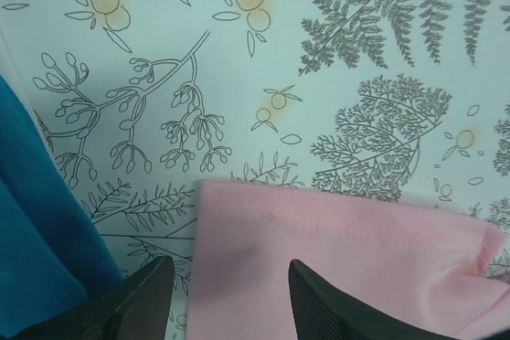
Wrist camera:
The pink cloth near (412, 260) is the target. Does the fabric near (28, 256) need to go farther from the camera or closer to it to reach it? Choose one.
A) farther
B) closer
-> A) farther
Toward which side of the frame must the pink cloth near (412, 260) be moved to get to the fabric near (28, 256)? Choose left or right.
A) right
B) left
-> B) left
